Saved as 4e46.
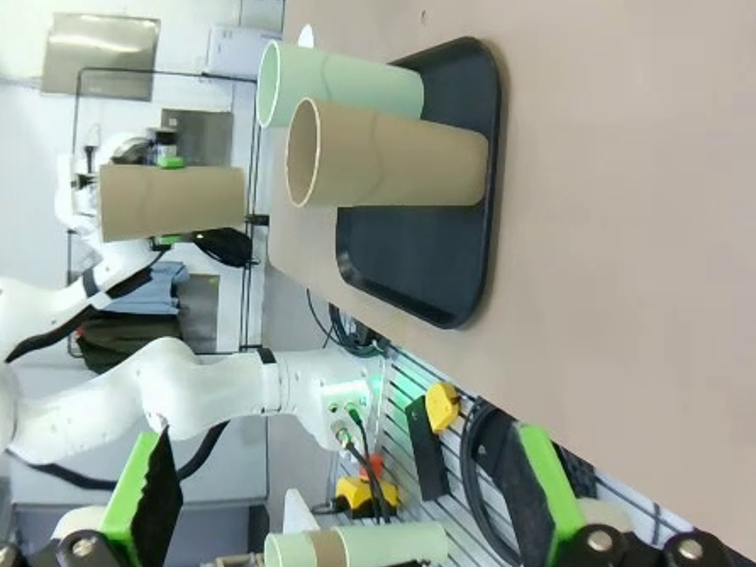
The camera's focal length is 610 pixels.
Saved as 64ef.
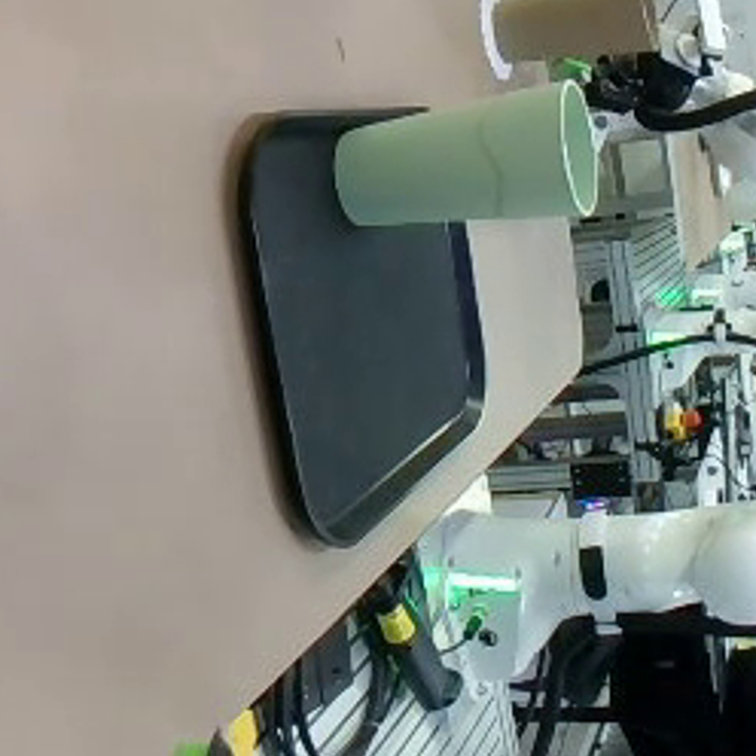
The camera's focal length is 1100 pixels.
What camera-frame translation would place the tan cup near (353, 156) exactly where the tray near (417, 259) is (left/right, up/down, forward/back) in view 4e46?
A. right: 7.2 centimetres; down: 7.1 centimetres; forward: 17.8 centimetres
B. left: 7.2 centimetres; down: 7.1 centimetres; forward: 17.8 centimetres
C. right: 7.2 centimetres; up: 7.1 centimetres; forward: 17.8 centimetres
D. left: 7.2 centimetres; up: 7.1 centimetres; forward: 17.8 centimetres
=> A.
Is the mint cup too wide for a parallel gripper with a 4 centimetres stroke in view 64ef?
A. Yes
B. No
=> A.
